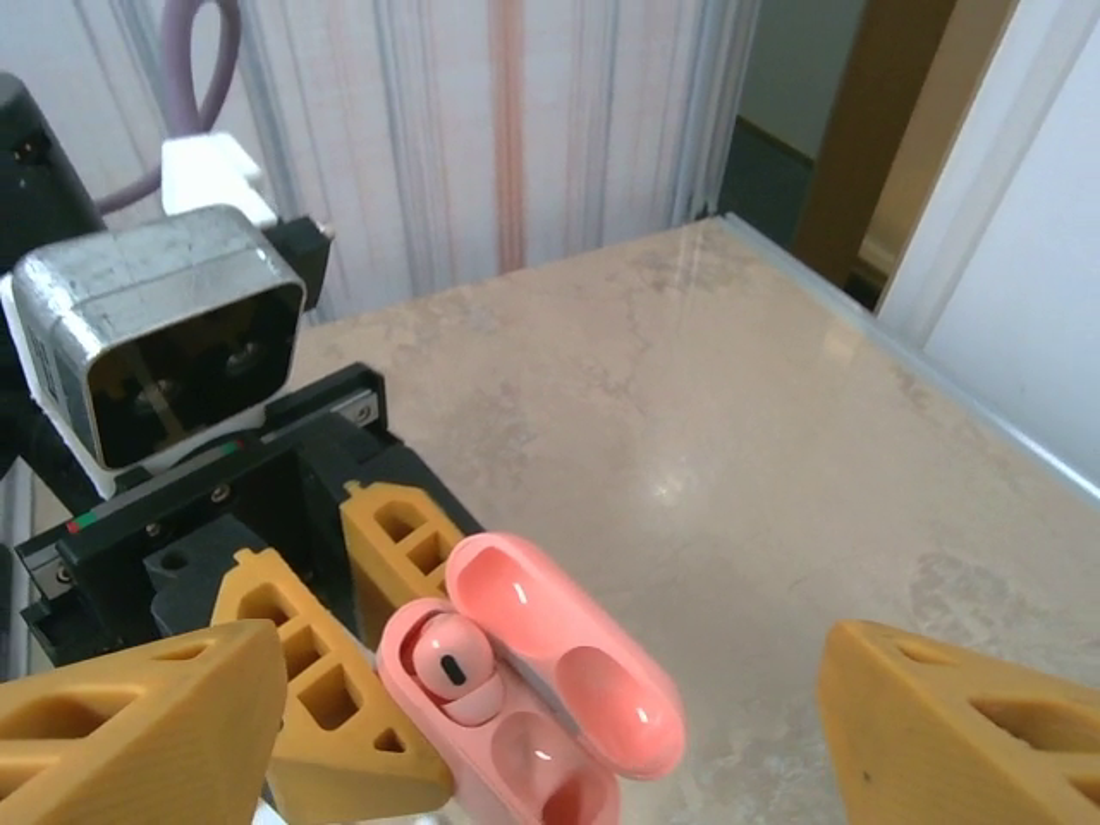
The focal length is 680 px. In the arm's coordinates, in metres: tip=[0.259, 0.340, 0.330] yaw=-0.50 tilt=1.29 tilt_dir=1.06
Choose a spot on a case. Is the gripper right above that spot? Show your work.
Case: pixel (518, 741)
Spot straight below the gripper: (541, 788)
Error right in the image ≈ -0.004 m
Error up in the image ≈ 0.008 m
Image right, in the arm's axes = (cos(yaw), sin(yaw)) = (cos(-0.50), sin(-0.50)) = (0.878, -0.479)
Image up, in the arm's axes = (-sin(yaw), cos(yaw)) = (0.479, 0.878)
Move = error right × image right + error up × image up = -0.004 × (0.878, -0.479) + 0.008 × (0.479, 0.878) = (0.000, 0.009) m
Goal = tip + move = (0.259, 0.340) + (0.000, 0.009) = (0.259, 0.349) m
Length of the move = √(0.000² + 0.009²) = 0.009 m
Lined up (within 0.02 m)? 0.009 < 0.02, so yes
